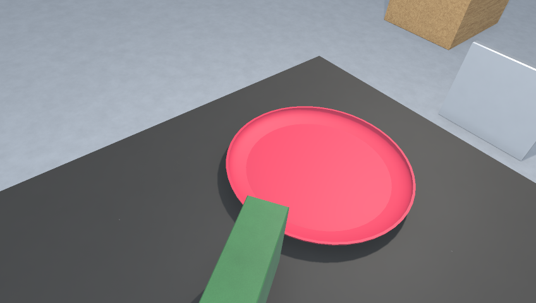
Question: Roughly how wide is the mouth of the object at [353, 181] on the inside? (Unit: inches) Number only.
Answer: 9.1

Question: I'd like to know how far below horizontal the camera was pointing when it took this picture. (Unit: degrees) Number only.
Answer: 44

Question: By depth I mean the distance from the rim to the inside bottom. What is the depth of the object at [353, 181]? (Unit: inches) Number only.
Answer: 0.5

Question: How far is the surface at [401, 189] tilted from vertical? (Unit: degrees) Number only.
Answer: 69

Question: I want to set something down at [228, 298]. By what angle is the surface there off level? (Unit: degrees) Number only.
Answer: 0

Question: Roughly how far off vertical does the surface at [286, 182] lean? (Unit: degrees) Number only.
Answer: 90

